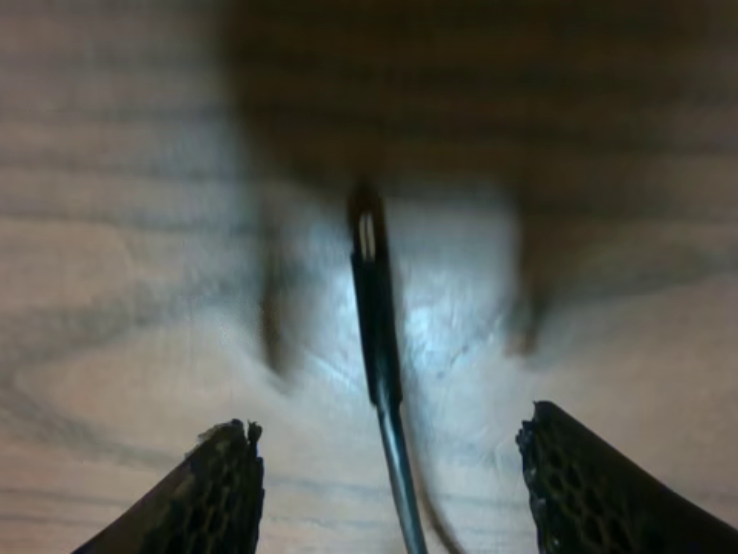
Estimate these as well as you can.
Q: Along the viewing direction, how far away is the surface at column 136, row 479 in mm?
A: 133 mm
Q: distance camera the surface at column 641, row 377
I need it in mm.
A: 108 mm
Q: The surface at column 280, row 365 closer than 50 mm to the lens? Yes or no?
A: no
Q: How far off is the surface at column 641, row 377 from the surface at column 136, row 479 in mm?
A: 128 mm
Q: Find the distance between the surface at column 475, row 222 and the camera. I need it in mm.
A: 91 mm
